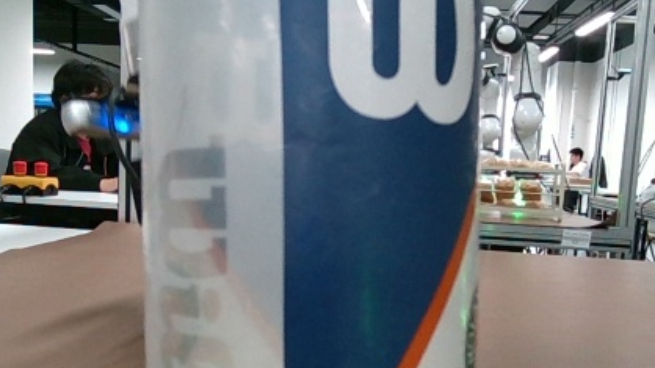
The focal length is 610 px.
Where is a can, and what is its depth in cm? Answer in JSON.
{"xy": [306, 209], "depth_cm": 9.8}
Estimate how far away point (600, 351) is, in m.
0.549
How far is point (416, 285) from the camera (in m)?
0.105
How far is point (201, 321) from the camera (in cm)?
10.4
